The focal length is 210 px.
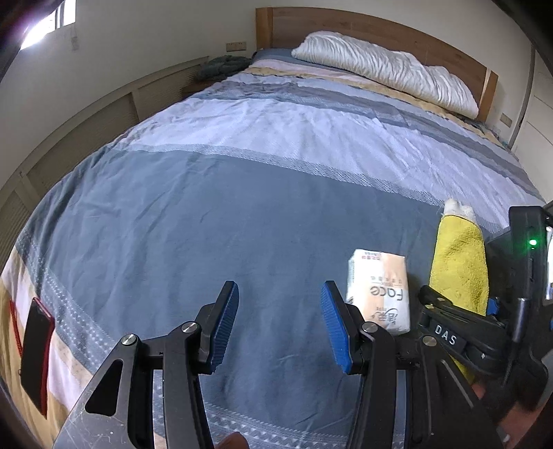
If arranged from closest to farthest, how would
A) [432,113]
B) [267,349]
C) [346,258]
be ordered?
1. [267,349]
2. [346,258]
3. [432,113]

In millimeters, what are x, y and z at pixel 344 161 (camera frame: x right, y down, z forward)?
(102, -110, 305)

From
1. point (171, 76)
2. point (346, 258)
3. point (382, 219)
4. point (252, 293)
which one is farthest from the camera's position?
point (171, 76)

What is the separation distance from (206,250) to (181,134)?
0.995 feet

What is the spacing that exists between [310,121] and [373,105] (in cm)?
34.3

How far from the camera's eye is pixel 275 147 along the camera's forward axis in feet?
1.056

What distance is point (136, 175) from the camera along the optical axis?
28.0 centimetres

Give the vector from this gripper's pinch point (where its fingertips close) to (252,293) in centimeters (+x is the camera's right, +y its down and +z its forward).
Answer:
(-2.1, 1.5, 4.2)

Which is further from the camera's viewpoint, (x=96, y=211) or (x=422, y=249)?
(x=96, y=211)

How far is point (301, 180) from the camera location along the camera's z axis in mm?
269

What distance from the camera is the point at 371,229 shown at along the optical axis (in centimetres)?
21.9

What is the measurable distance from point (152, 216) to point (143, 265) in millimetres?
69

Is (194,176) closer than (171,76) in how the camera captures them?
Yes

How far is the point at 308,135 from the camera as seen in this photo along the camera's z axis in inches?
14.09

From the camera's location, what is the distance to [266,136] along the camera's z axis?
0.350 m

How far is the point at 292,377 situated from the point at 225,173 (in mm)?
249

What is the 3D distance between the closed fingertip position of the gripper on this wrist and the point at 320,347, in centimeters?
6.4

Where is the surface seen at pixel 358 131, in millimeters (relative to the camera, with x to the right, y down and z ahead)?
(170, -215, 392)

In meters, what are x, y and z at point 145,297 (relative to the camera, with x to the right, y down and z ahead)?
(-0.120, 0.058, 0.162)

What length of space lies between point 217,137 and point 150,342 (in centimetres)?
35.9

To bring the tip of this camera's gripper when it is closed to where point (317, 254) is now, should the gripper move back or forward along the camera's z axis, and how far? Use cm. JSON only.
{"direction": "forward", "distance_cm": 6.8}

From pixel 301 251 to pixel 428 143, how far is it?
1.557ft

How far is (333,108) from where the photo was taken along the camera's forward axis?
1.607 ft

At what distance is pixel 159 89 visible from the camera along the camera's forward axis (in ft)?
3.213

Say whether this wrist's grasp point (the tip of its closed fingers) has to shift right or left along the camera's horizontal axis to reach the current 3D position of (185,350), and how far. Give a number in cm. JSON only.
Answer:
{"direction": "left", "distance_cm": 3.2}

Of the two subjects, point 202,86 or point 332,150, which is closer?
point 332,150

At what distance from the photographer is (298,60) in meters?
0.876
